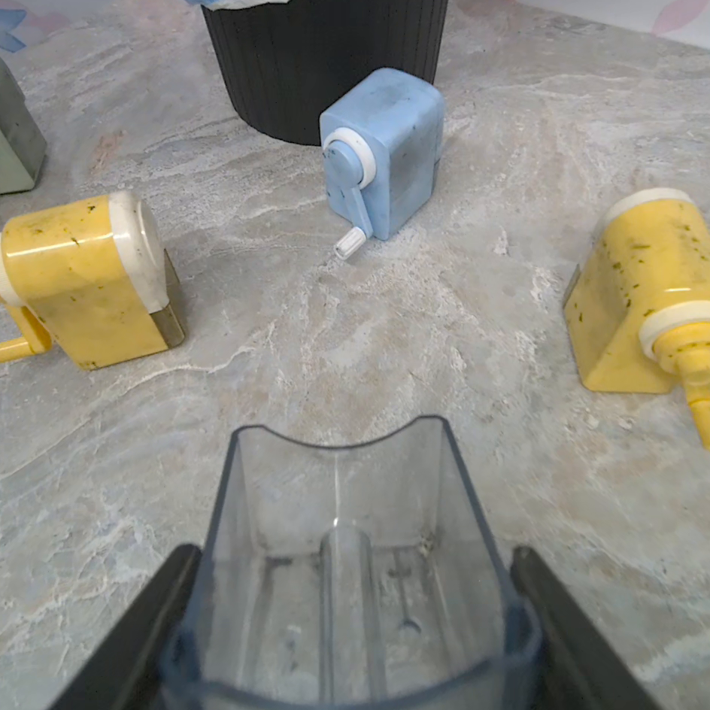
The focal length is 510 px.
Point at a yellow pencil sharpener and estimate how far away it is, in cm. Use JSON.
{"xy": [74, 264], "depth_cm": 23.6}
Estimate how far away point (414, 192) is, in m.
0.331
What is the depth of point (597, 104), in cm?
43.6
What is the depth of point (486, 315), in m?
0.304
